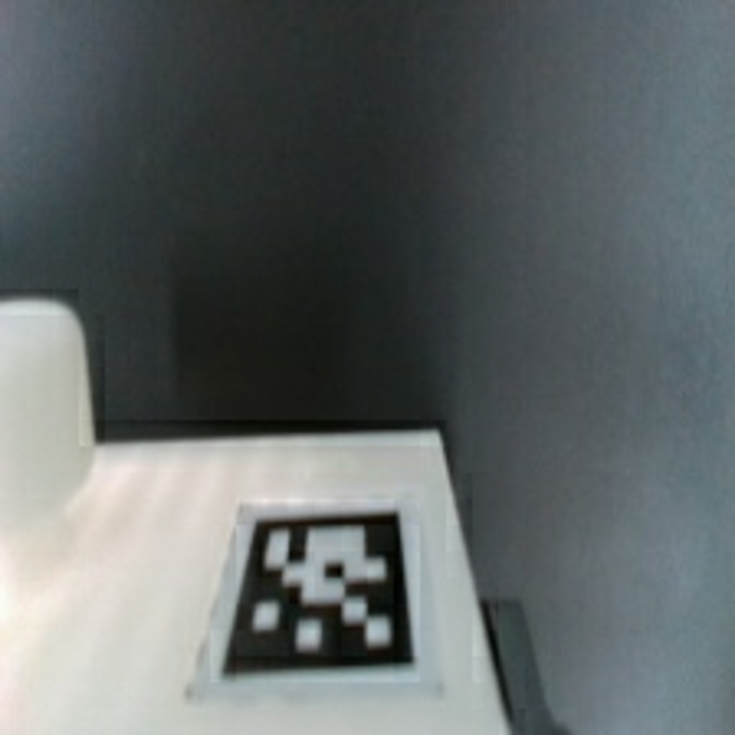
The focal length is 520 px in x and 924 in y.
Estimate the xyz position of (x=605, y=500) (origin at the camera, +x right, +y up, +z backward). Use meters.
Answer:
(0.040, -0.013, -0.090)

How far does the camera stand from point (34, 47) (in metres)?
0.076

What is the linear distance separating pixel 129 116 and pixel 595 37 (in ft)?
0.229

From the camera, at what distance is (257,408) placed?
0.086 meters

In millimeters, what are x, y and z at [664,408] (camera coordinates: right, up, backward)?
(49, -4, -87)

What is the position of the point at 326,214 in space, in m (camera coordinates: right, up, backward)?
(-0.007, 0.013, -0.081)

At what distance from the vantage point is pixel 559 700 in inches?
3.78

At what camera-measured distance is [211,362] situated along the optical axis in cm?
8.4

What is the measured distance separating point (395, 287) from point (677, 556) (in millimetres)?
57

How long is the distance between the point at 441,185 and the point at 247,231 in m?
0.030

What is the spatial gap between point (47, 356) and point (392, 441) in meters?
0.049

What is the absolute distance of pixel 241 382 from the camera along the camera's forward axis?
8.5 centimetres

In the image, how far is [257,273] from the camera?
0.082m

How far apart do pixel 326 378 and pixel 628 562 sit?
56 mm

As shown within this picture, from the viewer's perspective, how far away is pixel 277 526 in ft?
0.243

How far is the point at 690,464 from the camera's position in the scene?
89 millimetres

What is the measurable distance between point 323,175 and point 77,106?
1.46 inches

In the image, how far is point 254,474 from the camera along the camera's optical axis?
8.0 centimetres
